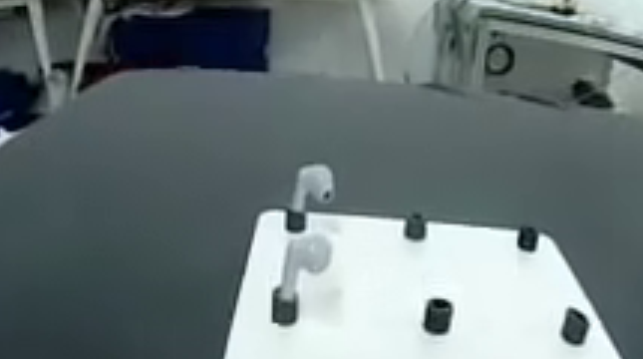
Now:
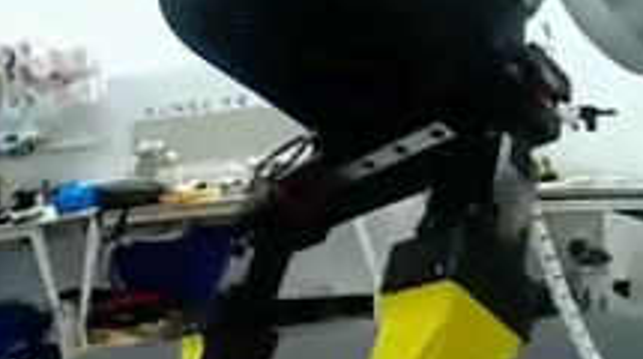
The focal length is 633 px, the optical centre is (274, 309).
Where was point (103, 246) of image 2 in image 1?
[102, 18]
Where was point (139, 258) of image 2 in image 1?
[137, 32]
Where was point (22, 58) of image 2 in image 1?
out of view
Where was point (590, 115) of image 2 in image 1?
out of view
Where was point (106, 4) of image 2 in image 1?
out of view
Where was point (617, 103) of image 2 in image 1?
out of view
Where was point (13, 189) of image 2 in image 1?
out of view
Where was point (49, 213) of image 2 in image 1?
out of view
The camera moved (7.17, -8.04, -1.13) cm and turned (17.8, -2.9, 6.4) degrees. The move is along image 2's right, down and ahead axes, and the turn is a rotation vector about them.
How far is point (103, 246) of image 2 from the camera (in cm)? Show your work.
In image 1: (102, 18)
Lens distortion: too large to triangulate
Estimated depth ≈ 280.8 cm
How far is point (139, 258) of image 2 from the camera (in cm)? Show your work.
In image 1: (137, 32)
Lens distortion: too large to triangulate
Estimated depth ≈ 285.6 cm
